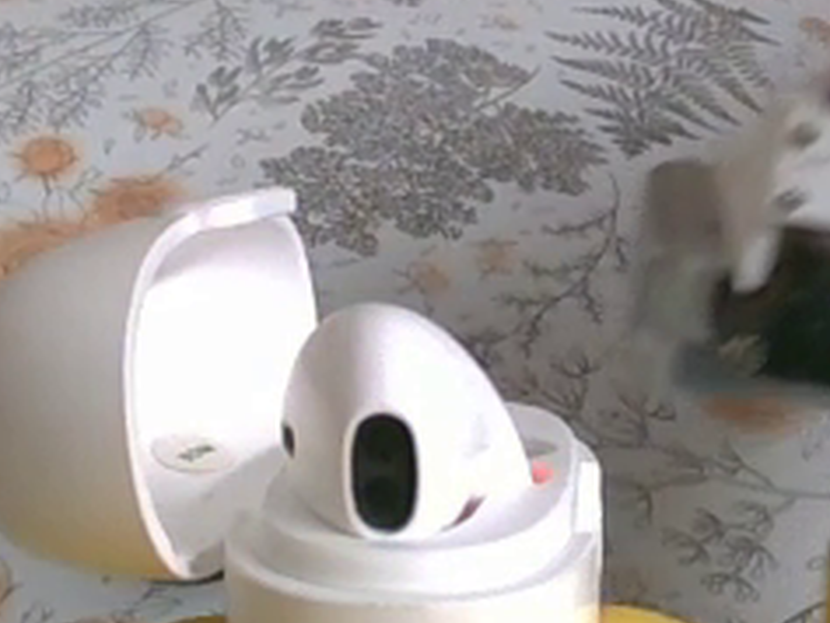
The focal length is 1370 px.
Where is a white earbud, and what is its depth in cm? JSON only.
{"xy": [400, 425], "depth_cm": 7.1}
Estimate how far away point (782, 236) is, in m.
0.185
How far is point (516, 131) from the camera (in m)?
0.528
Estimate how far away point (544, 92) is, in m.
0.553
